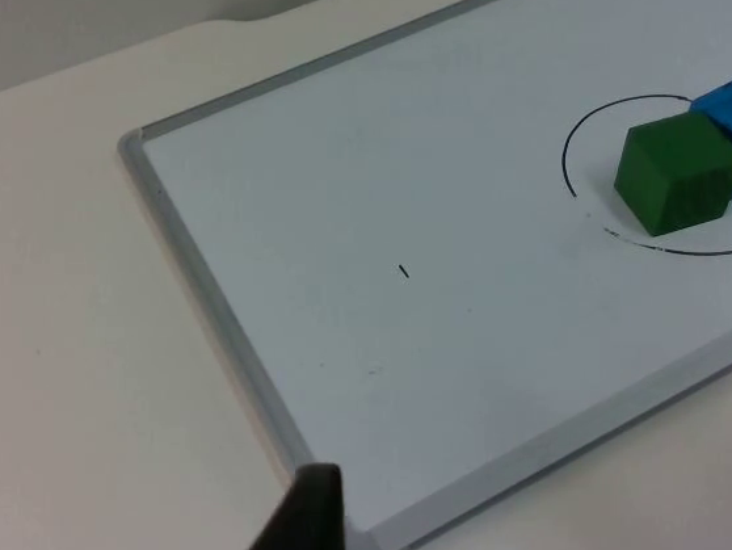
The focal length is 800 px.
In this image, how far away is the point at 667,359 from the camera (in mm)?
452

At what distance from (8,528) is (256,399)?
0.14 meters

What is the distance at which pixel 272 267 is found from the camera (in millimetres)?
526

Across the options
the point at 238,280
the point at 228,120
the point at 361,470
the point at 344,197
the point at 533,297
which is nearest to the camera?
the point at 361,470

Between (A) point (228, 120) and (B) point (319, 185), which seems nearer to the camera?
(B) point (319, 185)

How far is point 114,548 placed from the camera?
409mm

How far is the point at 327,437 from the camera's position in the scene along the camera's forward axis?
438mm

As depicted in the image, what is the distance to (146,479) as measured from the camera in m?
0.43

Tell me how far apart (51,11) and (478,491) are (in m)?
0.53

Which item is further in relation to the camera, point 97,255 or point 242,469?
point 97,255

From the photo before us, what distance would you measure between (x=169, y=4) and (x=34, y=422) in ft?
1.37

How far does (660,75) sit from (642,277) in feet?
0.67

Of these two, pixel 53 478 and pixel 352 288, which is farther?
pixel 352 288

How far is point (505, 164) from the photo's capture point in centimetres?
56.9

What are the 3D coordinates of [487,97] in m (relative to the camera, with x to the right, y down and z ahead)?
(0.092, -0.135, 0.620)

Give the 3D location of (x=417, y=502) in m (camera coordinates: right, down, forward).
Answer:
(0.026, 0.116, 0.409)

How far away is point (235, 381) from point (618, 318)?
0.23 m

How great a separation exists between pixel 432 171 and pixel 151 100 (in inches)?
9.90

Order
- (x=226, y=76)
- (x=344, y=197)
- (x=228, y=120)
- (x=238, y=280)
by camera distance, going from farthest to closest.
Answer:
(x=226, y=76)
(x=228, y=120)
(x=344, y=197)
(x=238, y=280)

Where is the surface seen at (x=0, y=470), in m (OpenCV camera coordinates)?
(-0.203, 0.109, 0.445)

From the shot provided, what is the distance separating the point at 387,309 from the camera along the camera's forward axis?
0.49 meters

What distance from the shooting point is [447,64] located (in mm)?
653

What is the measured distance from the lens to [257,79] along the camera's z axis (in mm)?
673
